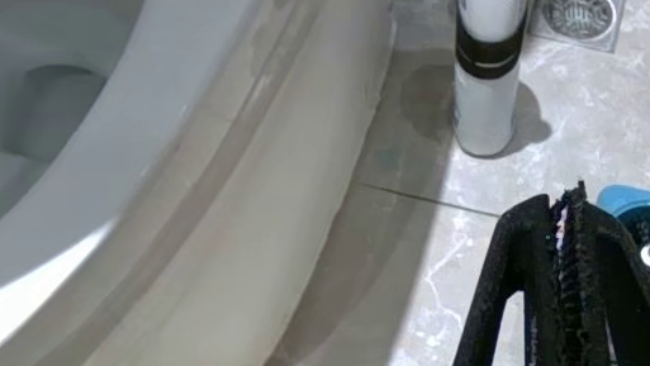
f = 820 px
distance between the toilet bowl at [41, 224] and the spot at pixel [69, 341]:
0.06m
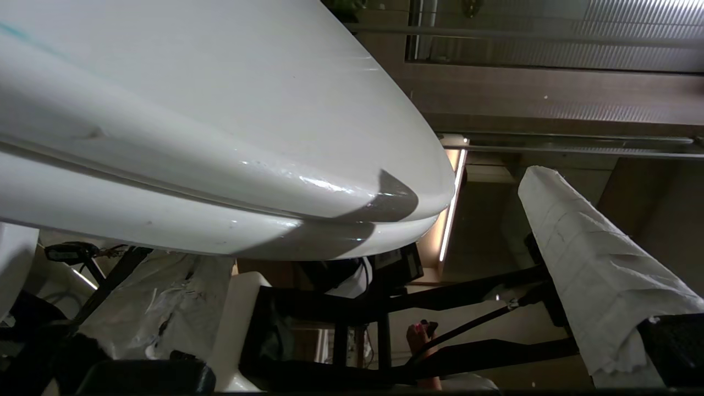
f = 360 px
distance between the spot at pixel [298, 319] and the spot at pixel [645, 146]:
1.48m
